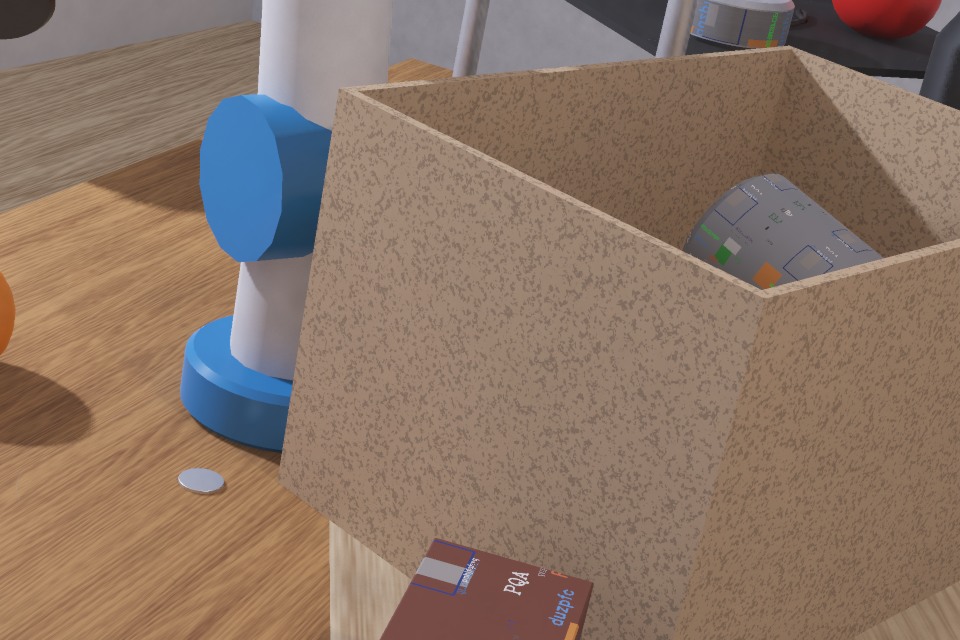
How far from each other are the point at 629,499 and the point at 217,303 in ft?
1.465

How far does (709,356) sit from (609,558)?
11.3 centimetres

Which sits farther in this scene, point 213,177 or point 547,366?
point 213,177

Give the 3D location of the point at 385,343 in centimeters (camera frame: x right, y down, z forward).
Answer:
(-4.6, 1.1, 85.0)

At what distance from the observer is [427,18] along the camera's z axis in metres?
4.714

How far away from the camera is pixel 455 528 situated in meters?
0.837

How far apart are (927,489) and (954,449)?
0.025 metres

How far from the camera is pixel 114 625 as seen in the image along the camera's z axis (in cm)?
78.6

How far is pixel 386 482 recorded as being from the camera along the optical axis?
0.867 metres

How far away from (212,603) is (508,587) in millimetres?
166

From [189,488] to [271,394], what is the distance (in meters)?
0.073

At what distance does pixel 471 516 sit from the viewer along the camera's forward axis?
2.715 ft

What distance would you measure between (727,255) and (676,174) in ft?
0.594

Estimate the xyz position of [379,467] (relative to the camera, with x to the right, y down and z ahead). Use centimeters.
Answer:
(-5.0, 7.3, 86.9)

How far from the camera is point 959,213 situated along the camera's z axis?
103.7cm

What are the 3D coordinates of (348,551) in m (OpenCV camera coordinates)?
(-0.066, 0.117, 0.879)

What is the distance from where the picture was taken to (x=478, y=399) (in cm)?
81.1

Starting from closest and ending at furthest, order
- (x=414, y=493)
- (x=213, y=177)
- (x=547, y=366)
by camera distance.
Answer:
(x=547, y=366) → (x=414, y=493) → (x=213, y=177)

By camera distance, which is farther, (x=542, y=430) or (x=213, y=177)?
(x=213, y=177)

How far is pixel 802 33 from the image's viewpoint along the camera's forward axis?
1.284 metres

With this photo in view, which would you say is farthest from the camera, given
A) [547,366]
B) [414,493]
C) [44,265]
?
[44,265]

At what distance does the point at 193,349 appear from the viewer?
0.977 metres
